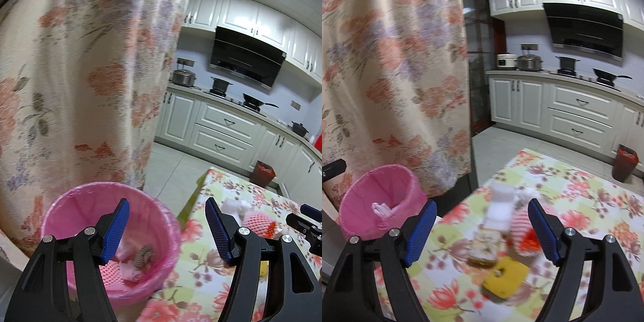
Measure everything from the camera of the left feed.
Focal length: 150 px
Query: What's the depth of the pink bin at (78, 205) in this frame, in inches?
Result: approximately 11.6 inches
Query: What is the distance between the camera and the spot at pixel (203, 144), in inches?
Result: approximately 70.0 inches
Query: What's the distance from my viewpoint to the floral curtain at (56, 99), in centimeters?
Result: approximately 19.3 centimeters
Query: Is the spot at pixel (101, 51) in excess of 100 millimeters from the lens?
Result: yes
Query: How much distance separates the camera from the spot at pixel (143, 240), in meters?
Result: approximately 0.344 meters
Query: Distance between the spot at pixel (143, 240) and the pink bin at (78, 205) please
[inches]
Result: approximately 7.1 inches
